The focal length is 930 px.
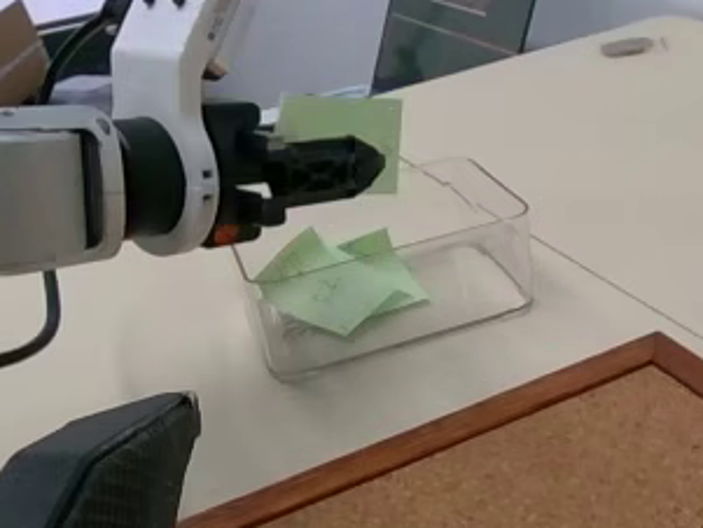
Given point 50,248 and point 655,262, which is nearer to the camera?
point 50,248

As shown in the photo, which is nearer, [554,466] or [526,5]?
[554,466]

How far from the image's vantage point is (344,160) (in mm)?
455

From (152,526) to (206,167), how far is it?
0.32 m

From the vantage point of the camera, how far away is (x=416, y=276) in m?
0.50

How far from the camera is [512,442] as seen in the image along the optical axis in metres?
0.37

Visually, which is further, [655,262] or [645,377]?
[655,262]

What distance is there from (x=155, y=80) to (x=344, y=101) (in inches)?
4.36

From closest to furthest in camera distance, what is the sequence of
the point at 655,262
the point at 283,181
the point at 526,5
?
the point at 283,181, the point at 655,262, the point at 526,5

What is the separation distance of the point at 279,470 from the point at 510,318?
152mm

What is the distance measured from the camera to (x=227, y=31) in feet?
1.33

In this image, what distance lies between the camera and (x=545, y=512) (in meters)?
0.33

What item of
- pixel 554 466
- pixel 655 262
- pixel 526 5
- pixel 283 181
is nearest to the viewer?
pixel 554 466

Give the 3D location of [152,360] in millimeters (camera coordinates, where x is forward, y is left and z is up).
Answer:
(494, 106, -53)

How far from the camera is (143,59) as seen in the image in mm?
394

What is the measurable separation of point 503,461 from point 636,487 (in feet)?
0.18

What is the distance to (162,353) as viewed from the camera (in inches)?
19.59

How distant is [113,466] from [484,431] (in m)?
0.32

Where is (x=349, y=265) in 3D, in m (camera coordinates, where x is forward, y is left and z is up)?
(0.489, 0.001, -0.002)

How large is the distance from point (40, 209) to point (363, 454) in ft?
0.52

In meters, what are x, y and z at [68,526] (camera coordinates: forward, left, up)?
(0.068, 0.021, -0.020)

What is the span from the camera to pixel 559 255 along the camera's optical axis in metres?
0.53

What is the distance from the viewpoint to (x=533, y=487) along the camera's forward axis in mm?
341
